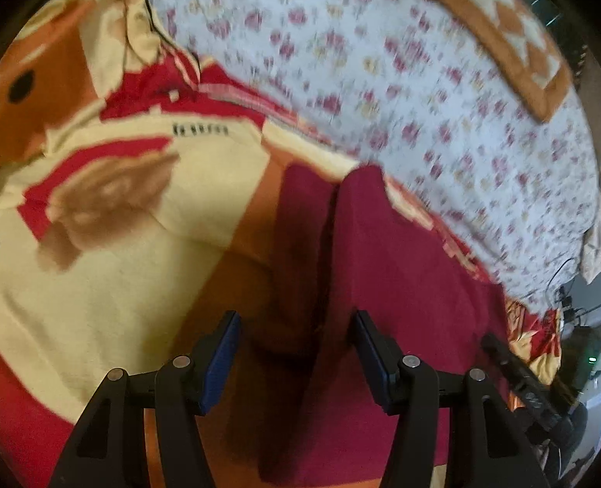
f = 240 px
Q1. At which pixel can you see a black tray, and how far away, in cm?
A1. not in view

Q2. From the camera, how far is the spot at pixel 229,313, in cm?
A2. 10.7cm

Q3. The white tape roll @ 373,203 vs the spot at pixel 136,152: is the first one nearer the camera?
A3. no white tape roll in this image

